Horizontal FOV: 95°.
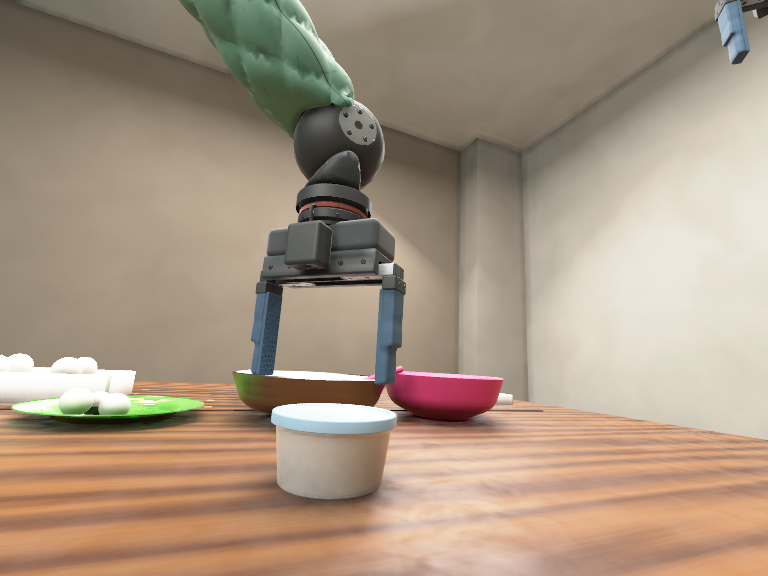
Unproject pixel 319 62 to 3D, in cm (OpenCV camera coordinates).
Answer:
(-5.5, -19.1, 29.8)

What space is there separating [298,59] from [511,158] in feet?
8.876

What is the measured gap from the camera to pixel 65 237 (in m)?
1.663

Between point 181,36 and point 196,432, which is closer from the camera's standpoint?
point 196,432

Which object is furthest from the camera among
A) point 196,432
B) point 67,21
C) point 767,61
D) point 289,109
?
point 67,21

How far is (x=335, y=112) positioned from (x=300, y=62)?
0.047 m

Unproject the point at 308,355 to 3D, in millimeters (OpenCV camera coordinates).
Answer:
(-432, 386, 2015)

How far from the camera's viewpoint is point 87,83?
5.934 feet

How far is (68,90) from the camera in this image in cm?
177.0

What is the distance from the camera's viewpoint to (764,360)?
1331 millimetres

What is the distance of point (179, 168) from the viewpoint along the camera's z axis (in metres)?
1.913

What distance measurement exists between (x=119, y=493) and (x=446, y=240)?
243.2cm

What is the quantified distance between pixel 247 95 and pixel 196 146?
0.467m

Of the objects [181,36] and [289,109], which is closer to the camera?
[289,109]

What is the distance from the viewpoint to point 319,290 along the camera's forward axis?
6.907ft

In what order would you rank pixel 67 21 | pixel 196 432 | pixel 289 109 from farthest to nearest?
1. pixel 67 21
2. pixel 196 432
3. pixel 289 109

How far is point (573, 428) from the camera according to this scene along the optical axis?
25.51 inches

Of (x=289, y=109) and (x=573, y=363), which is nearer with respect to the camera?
(x=289, y=109)

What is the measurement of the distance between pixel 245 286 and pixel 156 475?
5.809 ft

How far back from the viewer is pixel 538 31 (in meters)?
1.737

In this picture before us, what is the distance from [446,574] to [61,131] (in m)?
2.421

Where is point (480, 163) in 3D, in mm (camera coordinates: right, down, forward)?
(693, -894, 2528)

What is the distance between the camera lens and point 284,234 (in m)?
0.316
